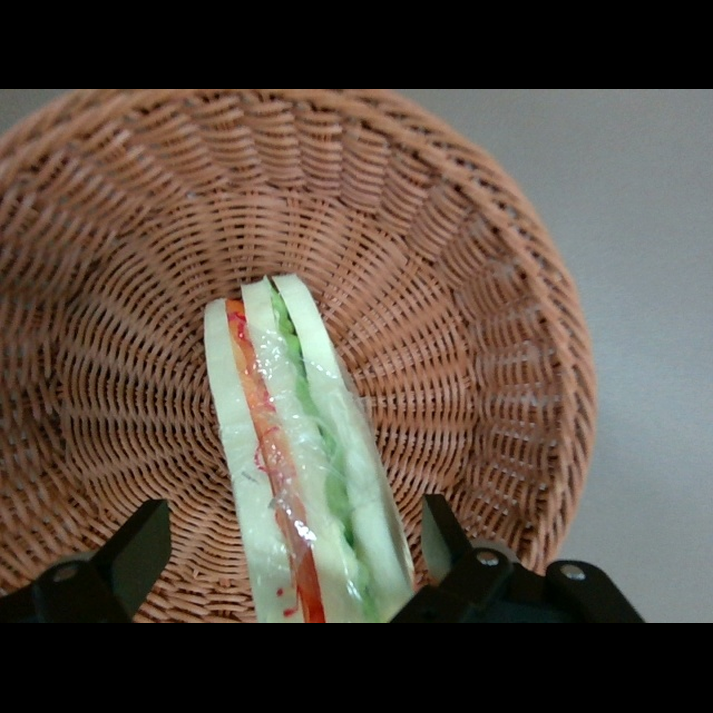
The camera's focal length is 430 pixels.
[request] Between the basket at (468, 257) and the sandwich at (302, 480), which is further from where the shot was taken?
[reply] the basket
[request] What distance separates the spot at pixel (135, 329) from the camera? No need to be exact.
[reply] about 8 inches
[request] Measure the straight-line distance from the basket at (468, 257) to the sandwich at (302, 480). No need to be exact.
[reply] about 5 inches
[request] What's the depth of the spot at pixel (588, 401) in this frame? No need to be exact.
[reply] about 7 inches
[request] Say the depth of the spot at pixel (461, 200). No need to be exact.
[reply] about 7 inches
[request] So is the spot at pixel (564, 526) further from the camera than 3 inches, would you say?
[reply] yes
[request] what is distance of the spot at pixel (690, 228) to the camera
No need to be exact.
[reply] about 9 inches
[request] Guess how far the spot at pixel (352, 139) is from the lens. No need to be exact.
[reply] about 7 inches
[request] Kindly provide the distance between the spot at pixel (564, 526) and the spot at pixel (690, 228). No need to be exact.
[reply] about 7 inches
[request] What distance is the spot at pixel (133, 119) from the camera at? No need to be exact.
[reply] about 6 inches
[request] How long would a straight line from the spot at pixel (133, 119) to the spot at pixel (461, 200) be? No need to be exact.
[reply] about 5 inches
